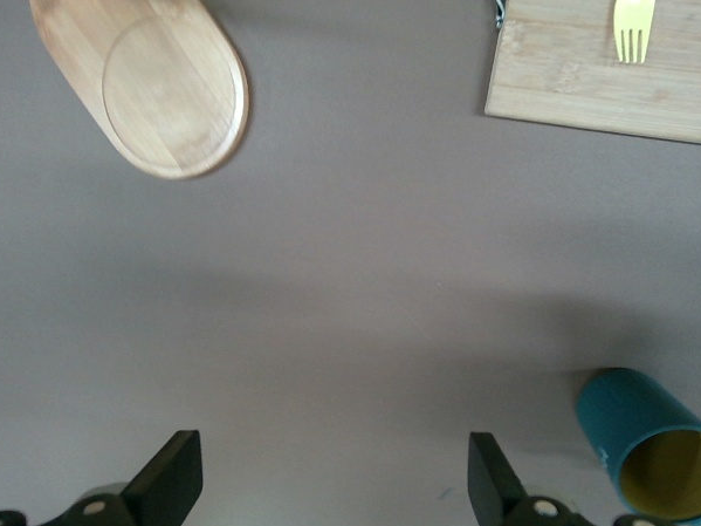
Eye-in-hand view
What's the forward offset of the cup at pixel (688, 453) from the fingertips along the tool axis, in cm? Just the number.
18.8
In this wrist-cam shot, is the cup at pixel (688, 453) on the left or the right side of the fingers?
right
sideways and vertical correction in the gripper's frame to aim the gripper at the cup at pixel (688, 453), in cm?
27.0 right; 8.8 down
